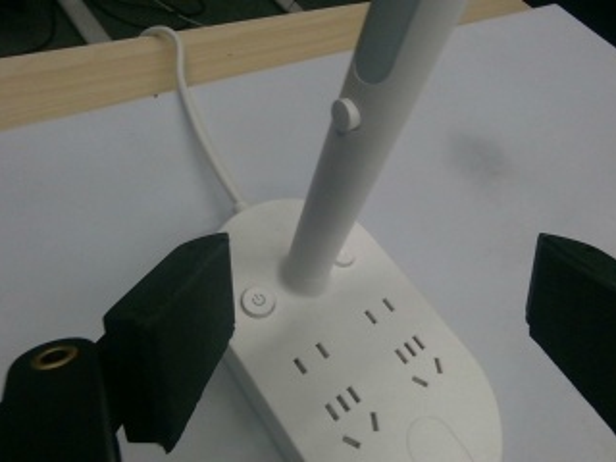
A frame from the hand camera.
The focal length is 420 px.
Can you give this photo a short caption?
White power strip on a table
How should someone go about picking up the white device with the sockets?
Unplug it first, then support the base from below rather than pulling on its cord.
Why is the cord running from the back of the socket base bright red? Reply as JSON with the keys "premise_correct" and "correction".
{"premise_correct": false, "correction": "The cord is white, not bright red."}
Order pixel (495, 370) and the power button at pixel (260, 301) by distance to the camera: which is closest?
The power button at pixel (260, 301).
